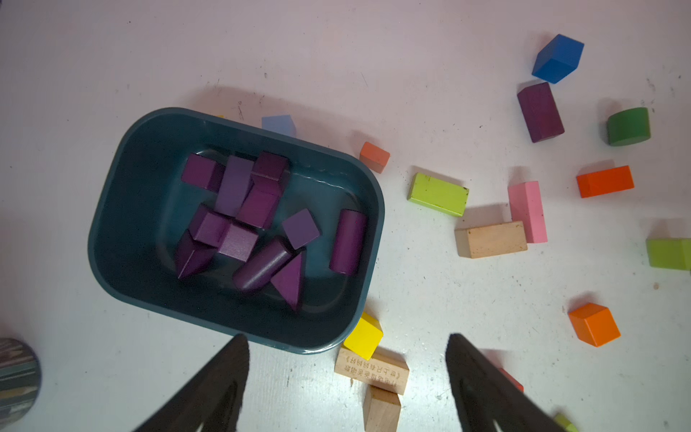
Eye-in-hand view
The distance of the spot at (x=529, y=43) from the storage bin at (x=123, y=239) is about 0.50 metres.
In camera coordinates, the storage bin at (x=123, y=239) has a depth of 0.23 metres.
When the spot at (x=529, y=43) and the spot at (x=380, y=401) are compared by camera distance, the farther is the spot at (x=529, y=43).
